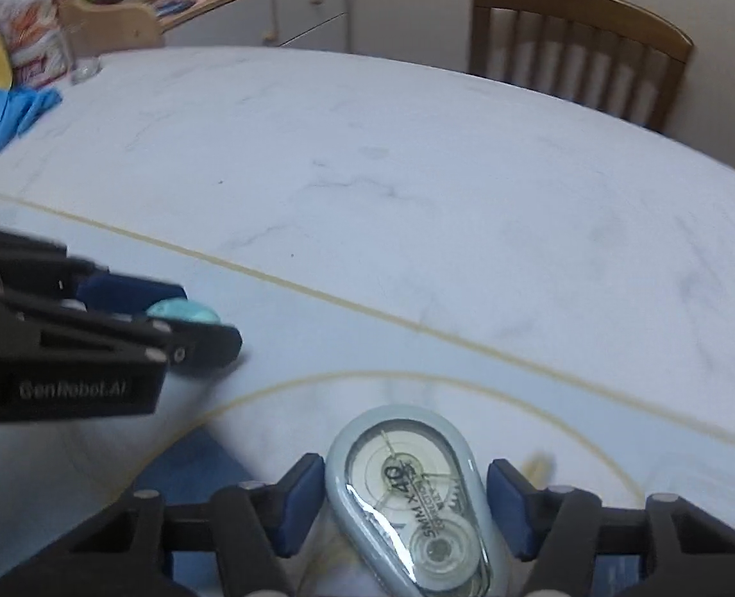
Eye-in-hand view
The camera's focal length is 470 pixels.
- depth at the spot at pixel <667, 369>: 202mm
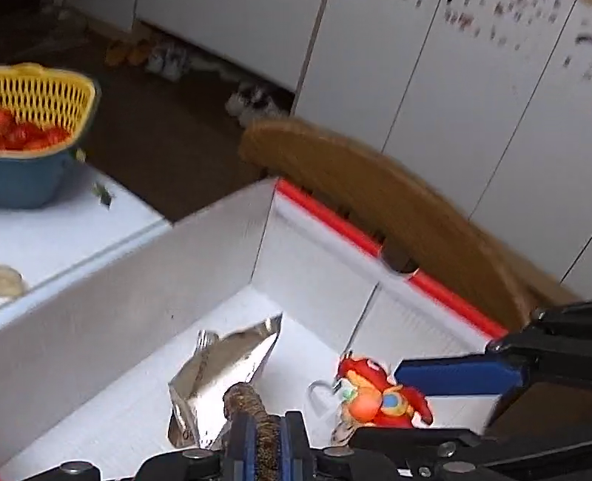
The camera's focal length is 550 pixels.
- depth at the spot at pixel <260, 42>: 2172mm
